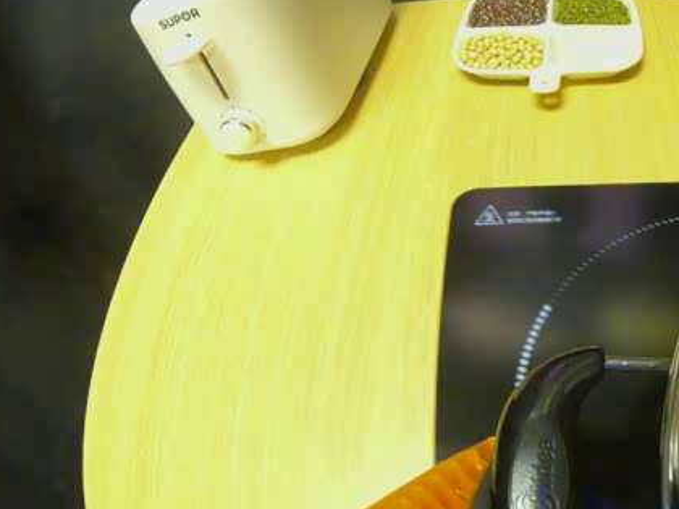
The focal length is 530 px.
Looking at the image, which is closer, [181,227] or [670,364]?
[670,364]

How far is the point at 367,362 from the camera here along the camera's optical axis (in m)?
0.271

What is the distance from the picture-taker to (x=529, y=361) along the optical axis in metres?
0.194

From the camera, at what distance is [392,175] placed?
1.120 ft

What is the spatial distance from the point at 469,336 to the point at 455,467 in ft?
0.305

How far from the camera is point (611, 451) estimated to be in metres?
0.162

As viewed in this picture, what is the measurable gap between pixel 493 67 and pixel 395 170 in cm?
12.0

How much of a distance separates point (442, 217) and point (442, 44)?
211 mm

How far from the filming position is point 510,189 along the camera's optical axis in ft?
0.802

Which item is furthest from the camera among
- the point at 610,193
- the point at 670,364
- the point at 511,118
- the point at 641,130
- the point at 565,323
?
the point at 511,118

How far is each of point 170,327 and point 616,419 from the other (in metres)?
0.275

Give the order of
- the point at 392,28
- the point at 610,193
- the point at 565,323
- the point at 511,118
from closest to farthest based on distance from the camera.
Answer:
the point at 565,323, the point at 610,193, the point at 511,118, the point at 392,28

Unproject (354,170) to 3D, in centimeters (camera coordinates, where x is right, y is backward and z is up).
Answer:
(0.9, -35.4, 6.4)

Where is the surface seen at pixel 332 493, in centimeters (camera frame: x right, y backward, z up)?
(-1.7, -23.9, -13.2)

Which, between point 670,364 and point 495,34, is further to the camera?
point 495,34

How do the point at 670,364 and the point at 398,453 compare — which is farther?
the point at 398,453

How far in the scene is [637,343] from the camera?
0.180 meters

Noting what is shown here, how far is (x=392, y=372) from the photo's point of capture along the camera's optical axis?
0.861 ft

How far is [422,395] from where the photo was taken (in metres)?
0.249

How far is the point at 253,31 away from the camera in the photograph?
284 mm

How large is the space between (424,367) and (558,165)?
6.65 inches

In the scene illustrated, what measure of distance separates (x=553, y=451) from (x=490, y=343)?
3.84 inches

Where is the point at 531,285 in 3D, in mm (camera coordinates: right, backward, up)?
(83, -213, -16)
